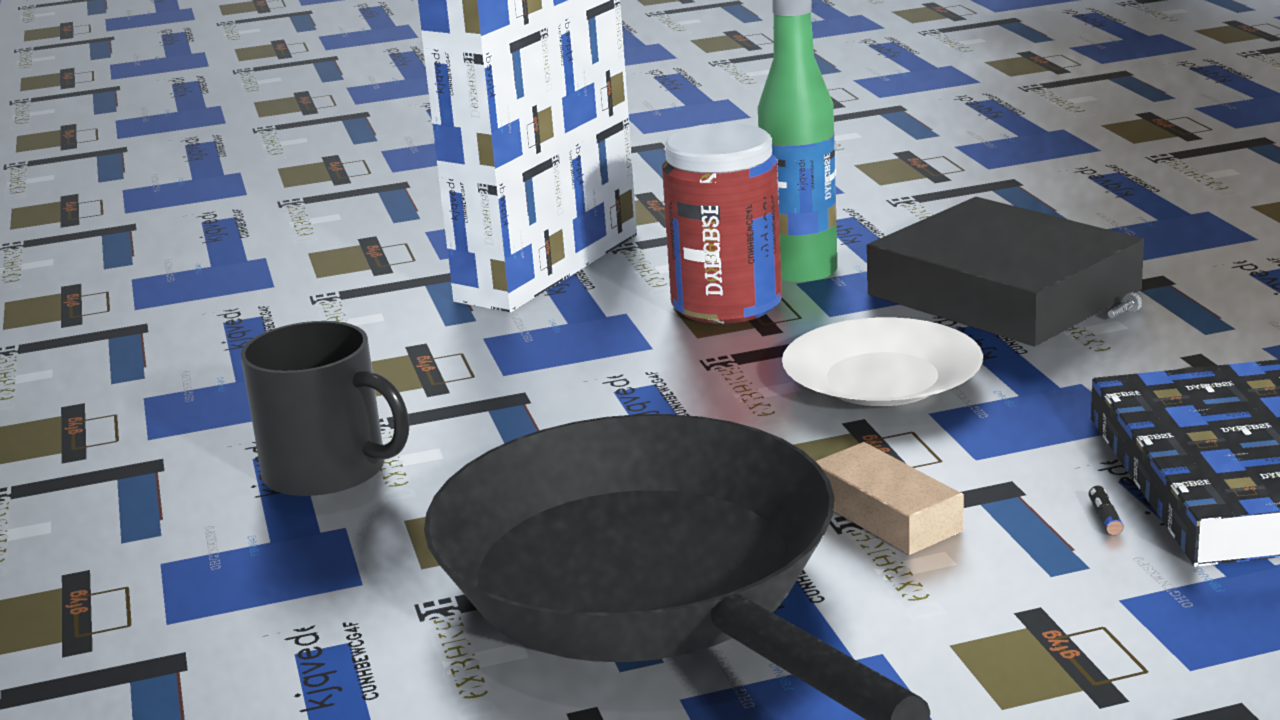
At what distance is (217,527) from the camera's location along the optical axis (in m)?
1.19

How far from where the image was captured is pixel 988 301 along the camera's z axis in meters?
1.37

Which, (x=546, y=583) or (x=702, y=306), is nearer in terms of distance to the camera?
(x=546, y=583)

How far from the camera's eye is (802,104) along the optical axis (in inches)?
56.72

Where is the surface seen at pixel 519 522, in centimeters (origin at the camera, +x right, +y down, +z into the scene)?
(-7.5, 10.1, 115.9)

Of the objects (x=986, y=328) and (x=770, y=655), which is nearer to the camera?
(x=770, y=655)

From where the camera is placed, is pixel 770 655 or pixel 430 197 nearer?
pixel 770 655

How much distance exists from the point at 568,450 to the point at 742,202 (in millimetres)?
294

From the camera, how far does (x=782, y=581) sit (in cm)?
101.8

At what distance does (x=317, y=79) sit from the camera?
7.090 feet

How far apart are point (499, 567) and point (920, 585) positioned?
249 millimetres

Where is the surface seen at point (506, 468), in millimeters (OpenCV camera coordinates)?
(-84, 68, 1164)

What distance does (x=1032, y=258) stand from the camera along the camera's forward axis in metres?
1.40

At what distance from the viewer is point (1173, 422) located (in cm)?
116.5

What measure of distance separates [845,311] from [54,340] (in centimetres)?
63.3

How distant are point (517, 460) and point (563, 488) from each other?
1.40 inches

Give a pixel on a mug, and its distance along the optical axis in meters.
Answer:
(318, 408), 1.196 meters

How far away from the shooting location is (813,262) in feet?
4.90
